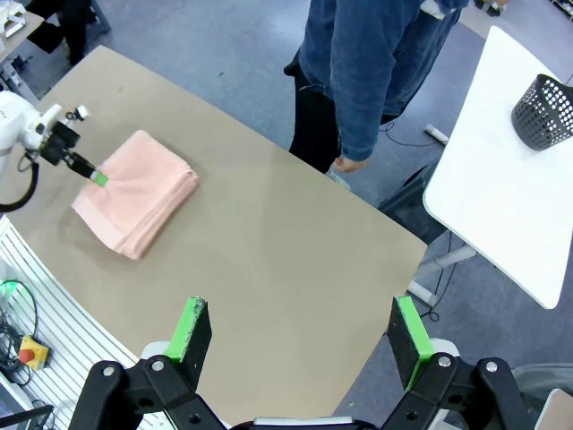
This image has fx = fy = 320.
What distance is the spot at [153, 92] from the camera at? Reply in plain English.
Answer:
Looking through the camera, the spot at [153, 92] is about 810 mm away.
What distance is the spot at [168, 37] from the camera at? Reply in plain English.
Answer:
Looking through the camera, the spot at [168, 37] is about 1999 mm away.
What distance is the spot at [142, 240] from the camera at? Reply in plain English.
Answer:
Looking through the camera, the spot at [142, 240] is about 650 mm away.
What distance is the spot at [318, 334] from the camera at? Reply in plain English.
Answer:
Looking through the camera, the spot at [318, 334] is about 668 mm away.
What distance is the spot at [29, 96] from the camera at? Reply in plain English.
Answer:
Looking through the camera, the spot at [29, 96] is about 1464 mm away.
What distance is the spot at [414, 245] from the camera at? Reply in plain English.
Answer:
Looking through the camera, the spot at [414, 245] is about 754 mm away.
